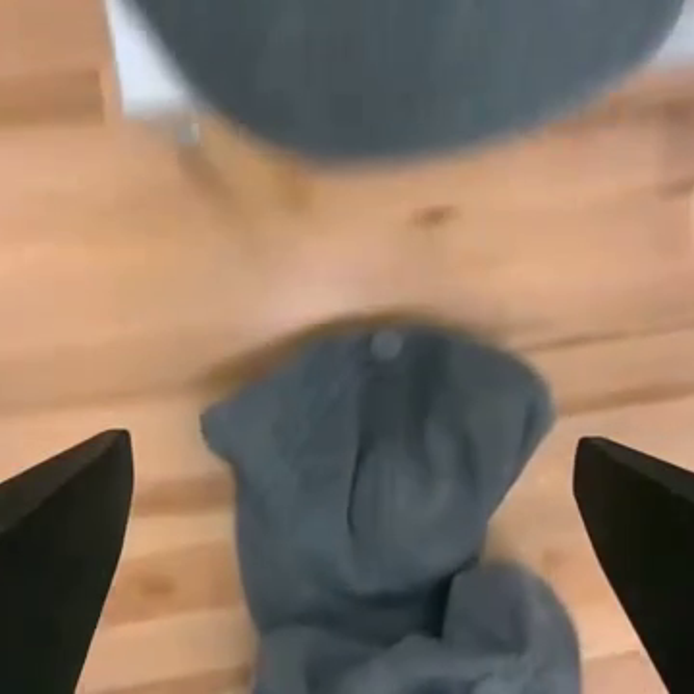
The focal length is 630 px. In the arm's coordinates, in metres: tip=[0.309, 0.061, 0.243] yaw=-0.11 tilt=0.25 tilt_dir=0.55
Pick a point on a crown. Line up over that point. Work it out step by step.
Crown: at (386, 346)
Spot straight below the gripper: (238, 300)
Error right in the picture ≈ 0.085 m
Error up in the picture ≈ -0.028 m
Picture right, in the arm's axes = (cos(yaw), sin(yaw)) = (cos(-0.11), sin(-0.11)) = (0.994, -0.110)
Picture up, in the arm's axes = (-sin(yaw), cos(yaw)) = (0.110, 0.994)
Move = error right × picture right + error up × picture up = 0.085 × (0.994, -0.110) + (-0.028) × (0.110, 0.994) = (0.081, -0.037) m
Goal = tip + move = (0.309, 0.061) + (0.081, -0.037) = (0.390, 0.024) m
Length of the move = √(0.081² + (-0.037)²) = 0.089 m
Already lined up (within 0.02 m)? 0.089 ≥ 0.02, so no
